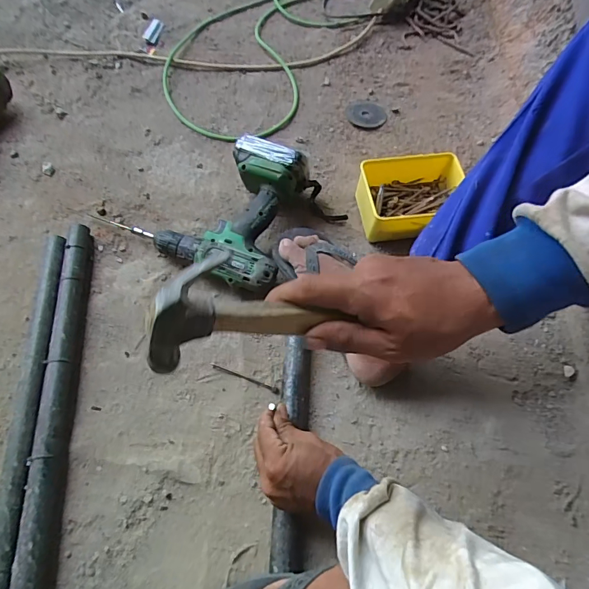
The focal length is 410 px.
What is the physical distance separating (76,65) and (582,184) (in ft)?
3.06

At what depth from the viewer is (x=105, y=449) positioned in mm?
511

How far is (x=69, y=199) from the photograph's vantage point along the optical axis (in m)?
0.69

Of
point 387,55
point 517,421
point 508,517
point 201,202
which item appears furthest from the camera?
point 387,55

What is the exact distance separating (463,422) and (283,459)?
26.1 cm

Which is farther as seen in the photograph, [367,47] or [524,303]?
[367,47]

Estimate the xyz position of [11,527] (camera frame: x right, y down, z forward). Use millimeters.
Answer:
(-308, 254, 449)

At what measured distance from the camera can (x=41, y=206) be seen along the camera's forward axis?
2.245 feet

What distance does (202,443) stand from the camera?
0.52 meters

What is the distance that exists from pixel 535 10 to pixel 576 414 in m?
0.71

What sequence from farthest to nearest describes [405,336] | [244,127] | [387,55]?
1. [387,55]
2. [244,127]
3. [405,336]

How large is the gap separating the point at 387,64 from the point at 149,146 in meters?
0.51

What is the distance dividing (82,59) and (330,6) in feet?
1.80

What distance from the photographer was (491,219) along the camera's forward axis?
398 millimetres

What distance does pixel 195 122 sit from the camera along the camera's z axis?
77.4 cm

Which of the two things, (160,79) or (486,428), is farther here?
(160,79)

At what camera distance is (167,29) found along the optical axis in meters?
0.90

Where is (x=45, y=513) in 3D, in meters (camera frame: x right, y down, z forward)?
(-0.278, 0.243, 0.460)

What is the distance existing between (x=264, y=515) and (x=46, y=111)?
2.649 feet

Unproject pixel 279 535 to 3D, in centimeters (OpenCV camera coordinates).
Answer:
(-1.6, 26.1, 44.7)

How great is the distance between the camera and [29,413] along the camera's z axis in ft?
1.66

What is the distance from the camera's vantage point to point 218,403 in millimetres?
541

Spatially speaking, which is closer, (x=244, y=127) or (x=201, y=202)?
(x=201, y=202)
